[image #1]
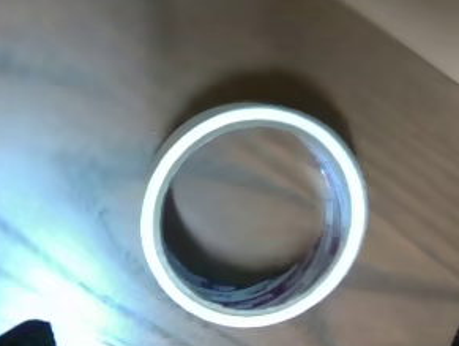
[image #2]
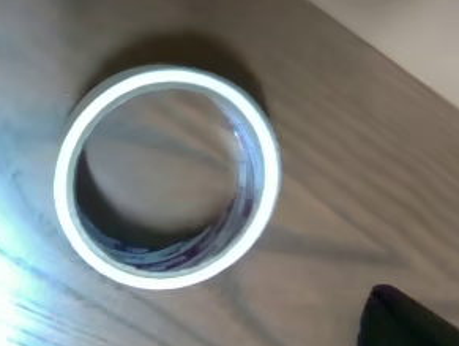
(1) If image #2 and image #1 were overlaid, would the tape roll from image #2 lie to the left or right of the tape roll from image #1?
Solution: left
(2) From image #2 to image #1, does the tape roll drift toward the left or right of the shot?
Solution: right
